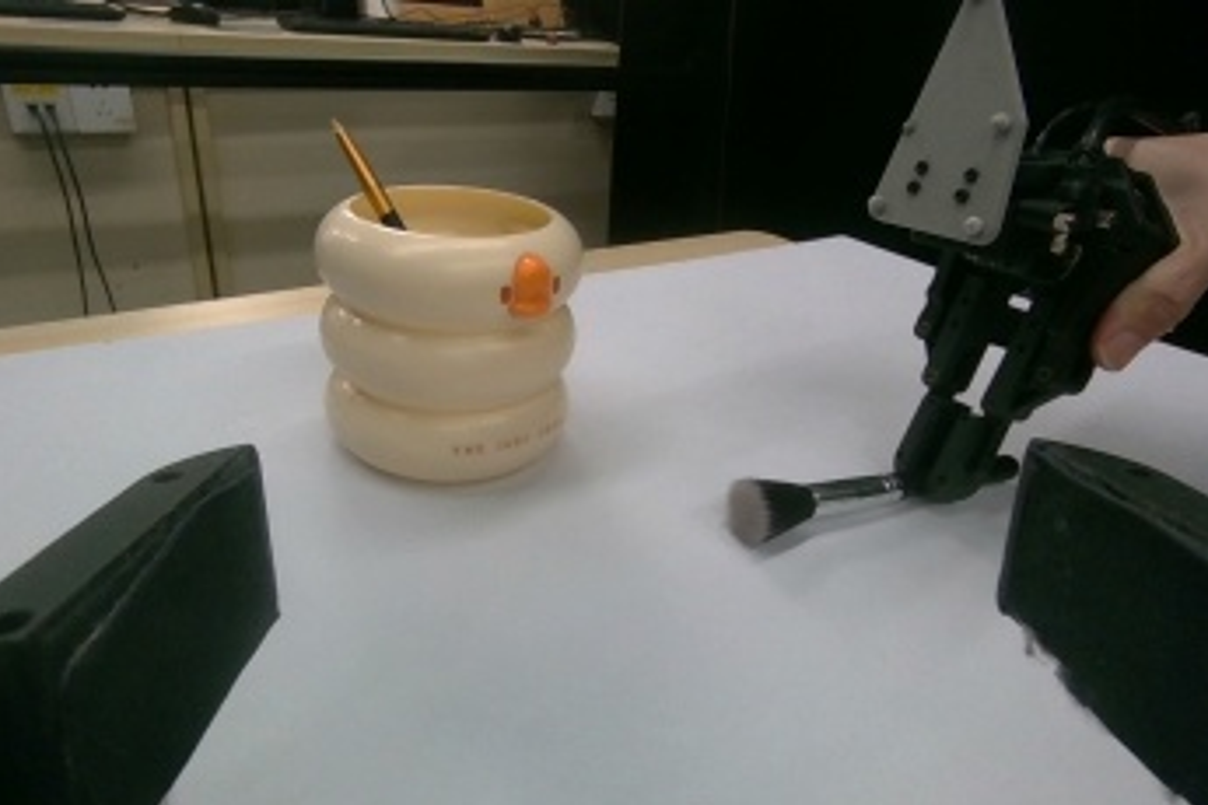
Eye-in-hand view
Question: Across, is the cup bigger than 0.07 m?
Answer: yes

